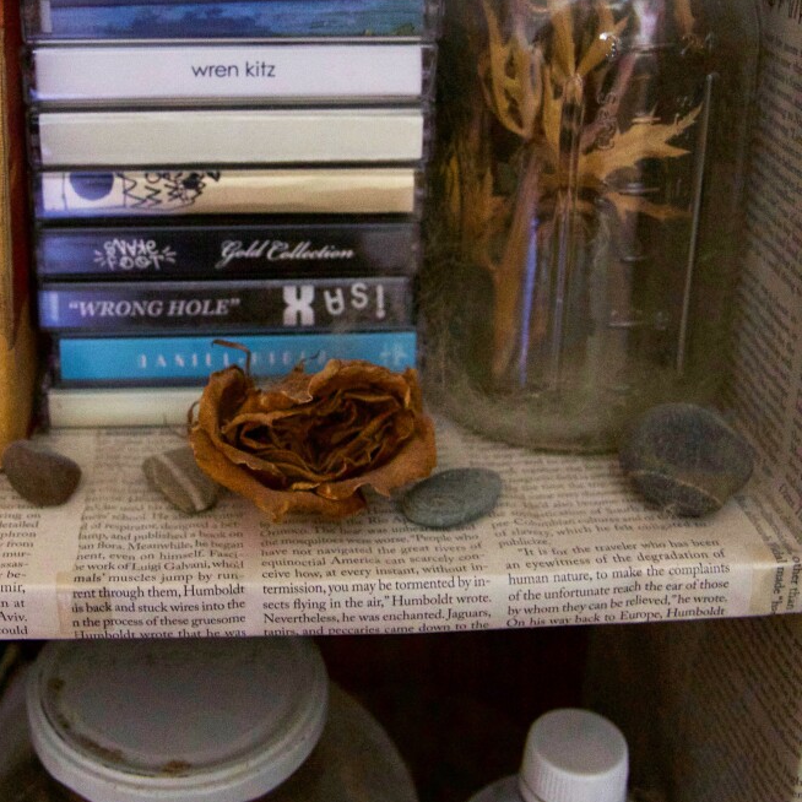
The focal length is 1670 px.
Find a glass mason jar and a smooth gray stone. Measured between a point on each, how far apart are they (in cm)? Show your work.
Glass mason jar: pixel (588, 146), depth ≈ 45.8 cm
Smooth gray stone: pixel (684, 460), depth ≈ 45.3 cm
Gap in the image plane ≈ 8.9 cm
Depth gap = 45.8 − 45.3 = 0.5 cm
Distance = √(gap in the image plane² + depth gap²) = √(8.9² + 0.5²) = 8.9 cm
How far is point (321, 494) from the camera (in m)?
0.431
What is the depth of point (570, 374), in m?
0.481
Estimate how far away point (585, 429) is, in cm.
48.0
